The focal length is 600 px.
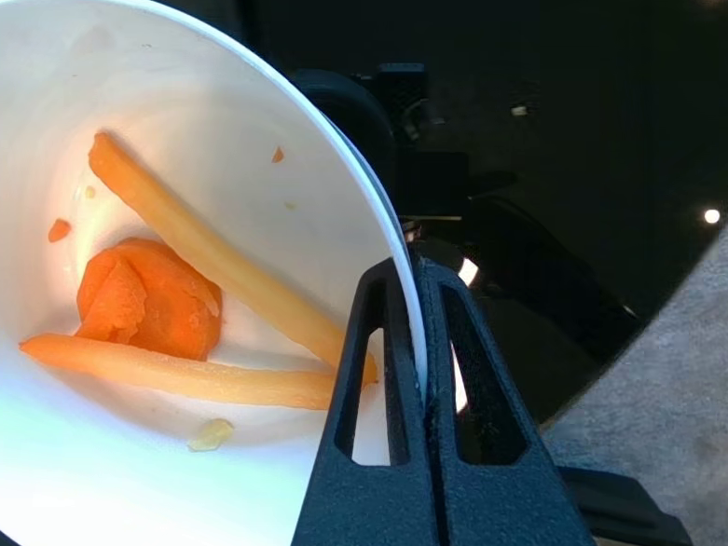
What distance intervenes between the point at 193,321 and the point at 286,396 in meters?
0.031

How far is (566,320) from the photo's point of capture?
10.38 inches

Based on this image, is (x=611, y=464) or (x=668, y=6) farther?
(x=611, y=464)

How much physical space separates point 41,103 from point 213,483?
9.8 centimetres

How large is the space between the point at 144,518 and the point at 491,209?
0.577ft

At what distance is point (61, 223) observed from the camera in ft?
0.517

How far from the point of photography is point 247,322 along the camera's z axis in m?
0.163

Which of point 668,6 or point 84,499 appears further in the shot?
point 668,6

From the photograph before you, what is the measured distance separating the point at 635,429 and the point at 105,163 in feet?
2.507

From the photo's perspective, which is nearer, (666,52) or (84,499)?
(84,499)

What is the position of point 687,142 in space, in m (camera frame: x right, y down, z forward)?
(0.129, -0.052, 0.240)

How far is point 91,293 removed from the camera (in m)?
0.155

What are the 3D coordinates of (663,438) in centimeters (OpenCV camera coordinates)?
(38.3, 21.2, 75.6)

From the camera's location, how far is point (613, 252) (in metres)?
0.254

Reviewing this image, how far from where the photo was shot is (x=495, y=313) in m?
0.263

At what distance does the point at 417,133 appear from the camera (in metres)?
0.246

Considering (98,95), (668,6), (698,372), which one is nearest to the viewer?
(98,95)

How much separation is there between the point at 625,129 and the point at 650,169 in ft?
0.064

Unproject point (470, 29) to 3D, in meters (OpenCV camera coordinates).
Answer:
(0.041, -0.094, 0.235)

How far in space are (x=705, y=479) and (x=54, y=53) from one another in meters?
0.882

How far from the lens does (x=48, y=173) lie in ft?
0.489

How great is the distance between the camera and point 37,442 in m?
0.146

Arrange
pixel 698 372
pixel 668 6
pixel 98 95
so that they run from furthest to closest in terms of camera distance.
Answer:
pixel 698 372
pixel 668 6
pixel 98 95
